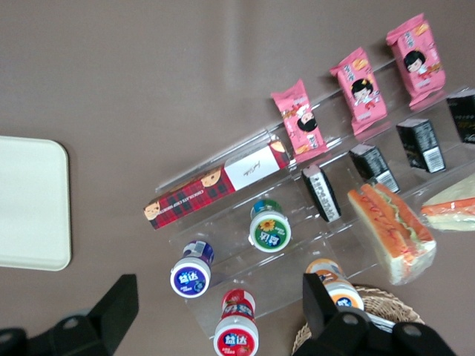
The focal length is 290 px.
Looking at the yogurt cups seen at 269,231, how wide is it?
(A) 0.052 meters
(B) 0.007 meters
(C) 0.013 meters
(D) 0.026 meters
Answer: A
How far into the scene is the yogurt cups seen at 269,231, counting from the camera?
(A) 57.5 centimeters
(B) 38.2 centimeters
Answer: B
